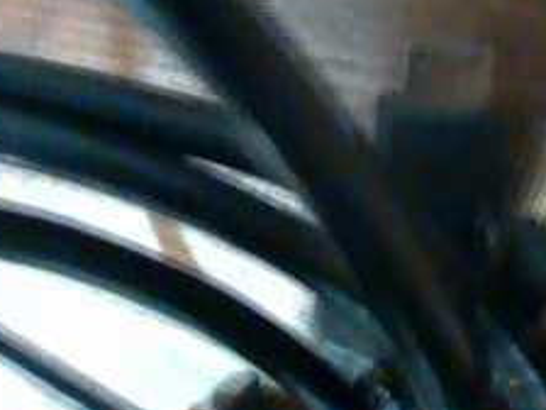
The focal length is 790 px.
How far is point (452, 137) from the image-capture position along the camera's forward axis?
0.317ft

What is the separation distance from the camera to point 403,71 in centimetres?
10.5

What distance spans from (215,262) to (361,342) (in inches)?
1.96

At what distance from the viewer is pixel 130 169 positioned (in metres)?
0.094

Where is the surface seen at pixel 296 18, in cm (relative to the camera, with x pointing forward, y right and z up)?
(11.7, 0.4, 2.8)

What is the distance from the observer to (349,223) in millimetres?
86

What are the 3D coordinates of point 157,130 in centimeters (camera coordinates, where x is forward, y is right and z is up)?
(9.3, -1.3, 0.9)

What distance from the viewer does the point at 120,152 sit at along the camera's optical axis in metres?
0.093

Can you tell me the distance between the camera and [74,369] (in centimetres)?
21.1

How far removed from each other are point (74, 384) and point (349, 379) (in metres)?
0.120

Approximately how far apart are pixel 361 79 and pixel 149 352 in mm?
93

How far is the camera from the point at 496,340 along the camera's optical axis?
9.4 cm

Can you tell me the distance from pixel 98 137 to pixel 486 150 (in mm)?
46

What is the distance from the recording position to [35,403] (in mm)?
235

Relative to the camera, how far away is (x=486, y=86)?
0.313 feet

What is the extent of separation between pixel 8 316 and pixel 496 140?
6.53 inches

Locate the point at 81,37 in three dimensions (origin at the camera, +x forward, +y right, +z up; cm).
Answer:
(15.9, -3.6, 3.2)
